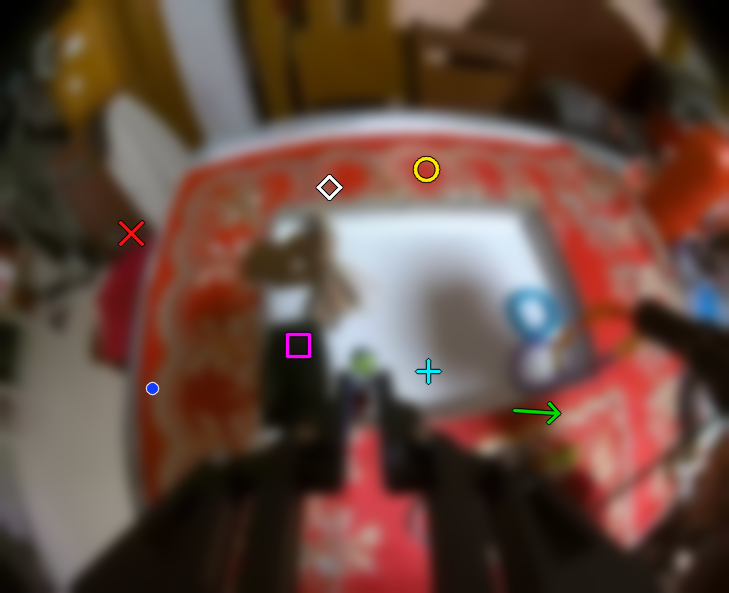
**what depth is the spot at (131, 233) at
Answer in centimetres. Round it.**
104 centimetres

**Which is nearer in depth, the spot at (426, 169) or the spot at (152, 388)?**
the spot at (152, 388)

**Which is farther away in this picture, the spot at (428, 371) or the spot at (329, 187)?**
the spot at (329, 187)

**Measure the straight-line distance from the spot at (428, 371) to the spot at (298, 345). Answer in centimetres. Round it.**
12 centimetres

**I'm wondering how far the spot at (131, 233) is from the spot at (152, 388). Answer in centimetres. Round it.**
135 centimetres

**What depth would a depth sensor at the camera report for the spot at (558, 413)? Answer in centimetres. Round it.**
23 centimetres

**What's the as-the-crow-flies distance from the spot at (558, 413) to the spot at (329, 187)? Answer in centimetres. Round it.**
39 centimetres

